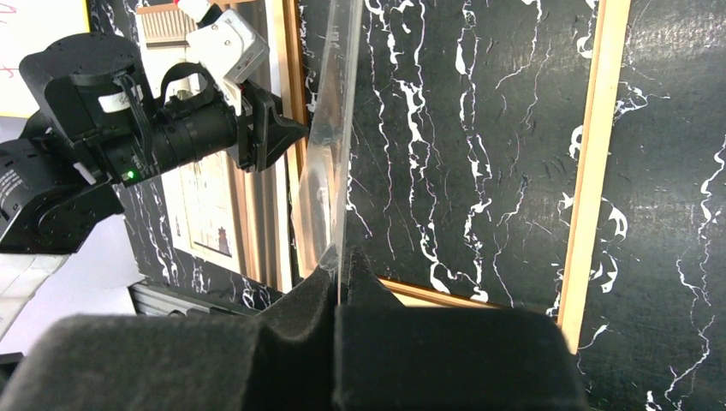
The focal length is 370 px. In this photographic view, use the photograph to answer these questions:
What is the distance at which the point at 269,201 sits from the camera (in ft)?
1.721

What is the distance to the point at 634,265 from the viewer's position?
0.309m

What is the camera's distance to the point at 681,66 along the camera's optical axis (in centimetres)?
26.1

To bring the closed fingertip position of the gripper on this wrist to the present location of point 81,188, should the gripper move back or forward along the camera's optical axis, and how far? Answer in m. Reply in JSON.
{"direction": "forward", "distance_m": 0.130}

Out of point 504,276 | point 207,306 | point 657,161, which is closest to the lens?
point 657,161

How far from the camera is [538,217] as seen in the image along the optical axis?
341 millimetres

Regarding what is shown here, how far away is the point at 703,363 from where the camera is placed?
0.303m

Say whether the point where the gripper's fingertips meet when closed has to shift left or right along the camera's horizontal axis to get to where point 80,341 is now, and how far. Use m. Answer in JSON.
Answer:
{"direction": "left", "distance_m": 0.017}

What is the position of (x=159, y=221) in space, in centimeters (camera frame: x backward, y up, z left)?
(-71.5, -2.3, 39.5)

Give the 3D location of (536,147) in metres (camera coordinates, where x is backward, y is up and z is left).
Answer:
(-0.326, 0.054, -0.152)

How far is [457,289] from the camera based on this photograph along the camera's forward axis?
1.336ft

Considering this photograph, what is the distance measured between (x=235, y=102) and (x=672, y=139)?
1.153ft

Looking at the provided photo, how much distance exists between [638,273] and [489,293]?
0.131 meters

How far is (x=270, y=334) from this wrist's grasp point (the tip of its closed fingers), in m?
0.109

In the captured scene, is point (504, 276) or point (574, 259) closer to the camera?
point (574, 259)

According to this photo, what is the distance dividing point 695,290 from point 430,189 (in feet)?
0.768

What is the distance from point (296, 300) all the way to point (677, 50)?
32.3cm

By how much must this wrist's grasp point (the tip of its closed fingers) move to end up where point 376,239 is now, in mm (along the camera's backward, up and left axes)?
(-298, -18, -23)

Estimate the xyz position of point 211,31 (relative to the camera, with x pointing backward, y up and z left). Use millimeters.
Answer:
(-289, 140, 120)

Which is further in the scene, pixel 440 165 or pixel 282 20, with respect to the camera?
pixel 282 20

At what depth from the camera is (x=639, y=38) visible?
0.881 ft

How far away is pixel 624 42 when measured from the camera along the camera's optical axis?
274 millimetres

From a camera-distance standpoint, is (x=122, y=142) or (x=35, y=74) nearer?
(x=35, y=74)

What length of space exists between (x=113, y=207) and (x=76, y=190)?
29 mm

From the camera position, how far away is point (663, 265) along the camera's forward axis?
11.76 inches

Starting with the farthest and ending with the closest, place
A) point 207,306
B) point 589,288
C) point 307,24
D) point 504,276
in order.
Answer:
point 207,306 → point 307,24 → point 504,276 → point 589,288

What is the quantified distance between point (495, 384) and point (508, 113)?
33.9 cm
